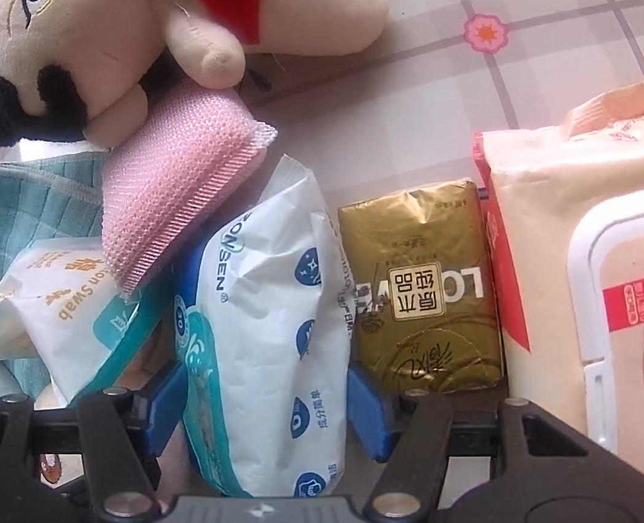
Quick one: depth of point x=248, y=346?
Depth: 13.7 centimeters.
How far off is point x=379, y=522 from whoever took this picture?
Around 6.1 centimeters.
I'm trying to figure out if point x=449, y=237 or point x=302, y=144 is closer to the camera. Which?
Point x=449, y=237 is nearer.
